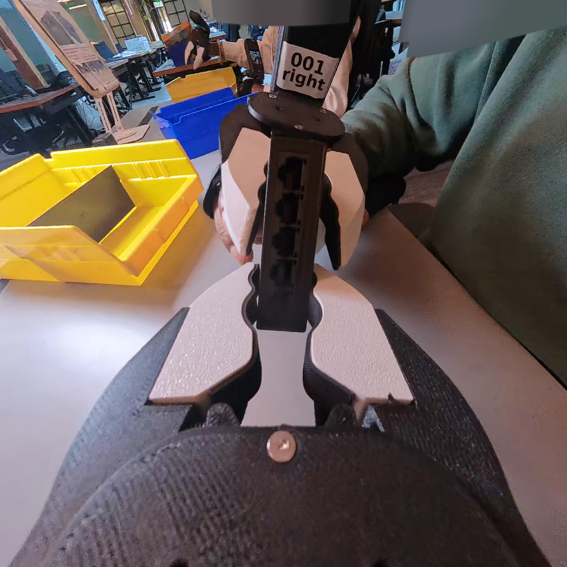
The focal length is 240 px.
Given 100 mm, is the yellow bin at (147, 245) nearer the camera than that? No
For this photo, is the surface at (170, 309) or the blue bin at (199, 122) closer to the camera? The surface at (170, 309)
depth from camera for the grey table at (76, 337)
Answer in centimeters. 26.6 cm
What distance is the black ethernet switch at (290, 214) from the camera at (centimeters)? 10.1 cm
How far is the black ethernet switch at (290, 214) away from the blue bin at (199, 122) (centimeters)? 67.6 cm
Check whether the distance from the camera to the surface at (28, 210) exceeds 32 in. No
